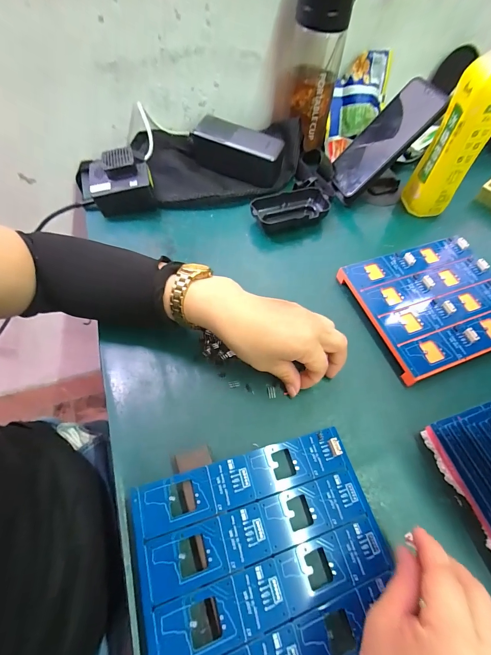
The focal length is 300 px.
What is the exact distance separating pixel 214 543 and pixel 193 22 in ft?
1.938

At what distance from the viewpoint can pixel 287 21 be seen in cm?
42.2

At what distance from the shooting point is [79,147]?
1.688 ft

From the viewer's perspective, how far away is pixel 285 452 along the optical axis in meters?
0.272

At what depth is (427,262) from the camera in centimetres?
39.1

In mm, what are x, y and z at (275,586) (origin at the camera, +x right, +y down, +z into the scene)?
(23, 195, 211)

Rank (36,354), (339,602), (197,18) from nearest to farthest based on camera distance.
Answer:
(339,602) → (197,18) → (36,354)

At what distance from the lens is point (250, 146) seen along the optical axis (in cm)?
45.8

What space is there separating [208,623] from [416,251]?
45.0cm

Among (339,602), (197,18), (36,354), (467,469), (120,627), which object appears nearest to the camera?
(339,602)

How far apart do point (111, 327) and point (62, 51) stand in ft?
1.203

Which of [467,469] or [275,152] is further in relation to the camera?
[275,152]

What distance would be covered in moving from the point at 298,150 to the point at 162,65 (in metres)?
0.223

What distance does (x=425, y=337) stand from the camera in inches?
12.96

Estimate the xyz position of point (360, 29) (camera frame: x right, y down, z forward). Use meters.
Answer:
(0.173, -0.438, 0.472)

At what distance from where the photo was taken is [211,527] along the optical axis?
0.752 ft

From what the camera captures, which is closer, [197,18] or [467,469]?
[467,469]

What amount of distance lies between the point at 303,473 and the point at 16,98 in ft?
1.966

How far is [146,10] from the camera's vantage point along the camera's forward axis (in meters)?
0.408

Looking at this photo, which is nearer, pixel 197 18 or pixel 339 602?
pixel 339 602

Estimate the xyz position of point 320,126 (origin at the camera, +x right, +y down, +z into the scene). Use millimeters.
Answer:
(124, -321, 508)

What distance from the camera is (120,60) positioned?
0.451 m

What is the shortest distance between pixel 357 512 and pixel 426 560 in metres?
0.076
